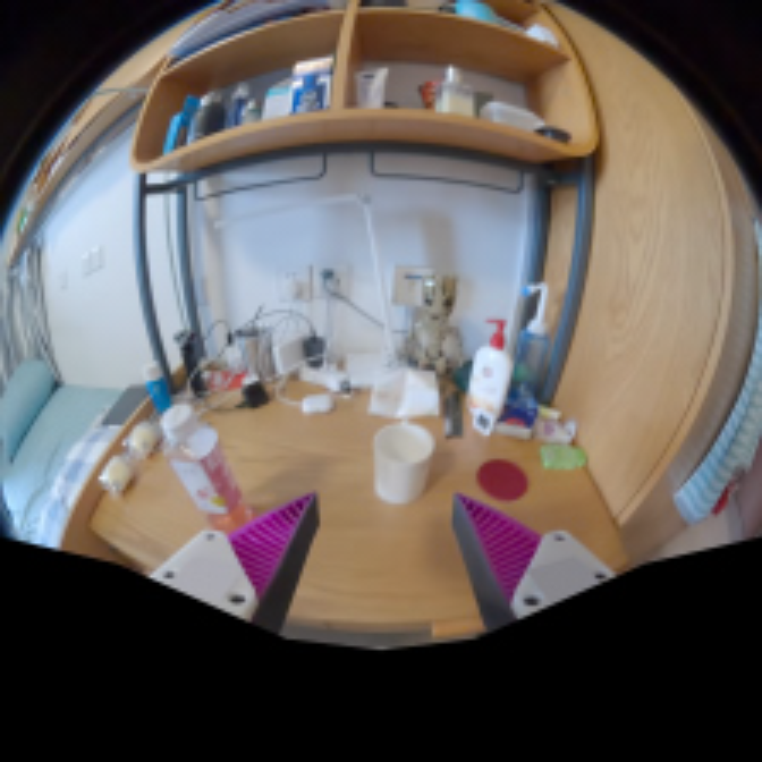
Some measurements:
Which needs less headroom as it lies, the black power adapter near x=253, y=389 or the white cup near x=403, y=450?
black power adapter
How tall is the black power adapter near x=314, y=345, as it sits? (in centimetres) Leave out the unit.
9.0
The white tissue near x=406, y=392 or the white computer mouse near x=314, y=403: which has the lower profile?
white computer mouse
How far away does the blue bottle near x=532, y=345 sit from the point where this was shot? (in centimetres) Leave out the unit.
59.9
